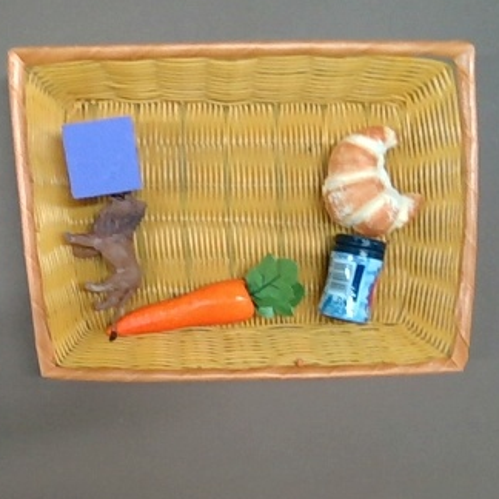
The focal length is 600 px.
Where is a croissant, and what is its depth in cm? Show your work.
Pixel: (361, 196)
Endpoints: (346, 137), (386, 233)
Size in the image = √((386 - 346)² + (233 - 137)²) = 104 px
Physical size ≈ 9.2 cm
Depth = focal length · physical size / size in the image = 600 · 9.2 / 104 = 53.1 cm
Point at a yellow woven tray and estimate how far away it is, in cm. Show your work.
Pixel: (241, 120)
Endpoints: (21, 215), (476, 205)
Size in the image = √((476 - 21)² + (215 - 205)²) = 455 px
Physical size ≈ 38.7 cm
Depth = focal length · physical size / size in the image = 600 · 38.7 / 455 = 51.0 cm
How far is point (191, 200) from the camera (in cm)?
56.4
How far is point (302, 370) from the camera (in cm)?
53.0
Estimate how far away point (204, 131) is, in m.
0.552
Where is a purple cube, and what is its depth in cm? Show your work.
Pixel: (100, 147)
Endpoints: (96, 121), (107, 194)
Size in the image = √((107 - 96)² + (194 - 121)²) = 74 px
Physical size ≈ 6.0 cm
Depth = focal length · physical size / size in the image = 600 · 6.0 / 74 = 48.6 cm
